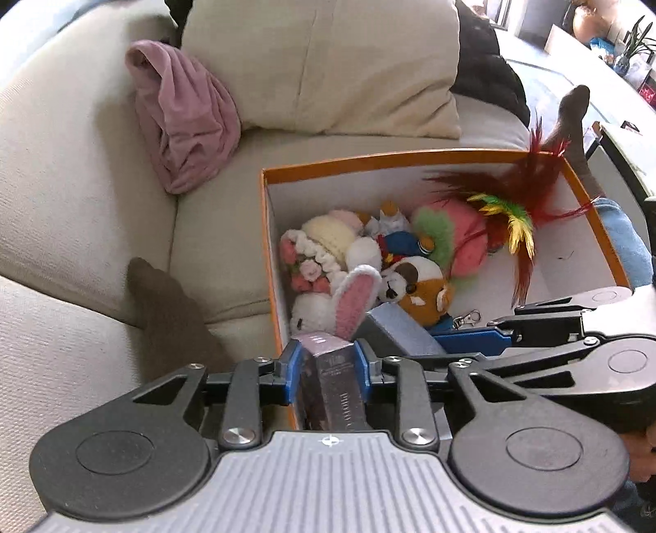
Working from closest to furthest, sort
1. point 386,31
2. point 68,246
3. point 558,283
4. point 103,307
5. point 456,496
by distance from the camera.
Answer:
point 456,496 → point 68,246 → point 103,307 → point 558,283 → point 386,31

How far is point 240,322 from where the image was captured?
0.969ft

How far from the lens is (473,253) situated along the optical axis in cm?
24.2

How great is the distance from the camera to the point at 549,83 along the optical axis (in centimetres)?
127.8

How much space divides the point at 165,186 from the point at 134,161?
6.2 cm

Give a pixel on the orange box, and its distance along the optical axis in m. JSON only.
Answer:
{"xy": [370, 160], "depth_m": 0.215}

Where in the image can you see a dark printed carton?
(328, 386)

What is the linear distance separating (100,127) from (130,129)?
5.1cm

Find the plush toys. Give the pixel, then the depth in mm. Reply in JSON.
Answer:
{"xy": [413, 283], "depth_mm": 230}

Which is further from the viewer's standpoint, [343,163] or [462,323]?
[462,323]

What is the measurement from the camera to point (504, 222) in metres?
0.221

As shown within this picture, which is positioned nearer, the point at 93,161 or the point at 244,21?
the point at 93,161

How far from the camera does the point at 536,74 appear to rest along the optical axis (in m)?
1.307

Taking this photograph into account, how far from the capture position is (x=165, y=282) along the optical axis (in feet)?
0.872

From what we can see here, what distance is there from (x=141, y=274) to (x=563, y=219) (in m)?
0.429

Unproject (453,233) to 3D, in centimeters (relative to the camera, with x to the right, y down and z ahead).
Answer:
(10.0, -3.5, 23.5)

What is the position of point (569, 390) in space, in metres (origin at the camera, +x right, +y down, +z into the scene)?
(0.082, 0.040, 0.076)

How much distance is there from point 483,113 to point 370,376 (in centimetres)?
51.5

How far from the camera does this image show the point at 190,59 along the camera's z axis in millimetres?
284

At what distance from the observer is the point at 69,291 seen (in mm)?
199
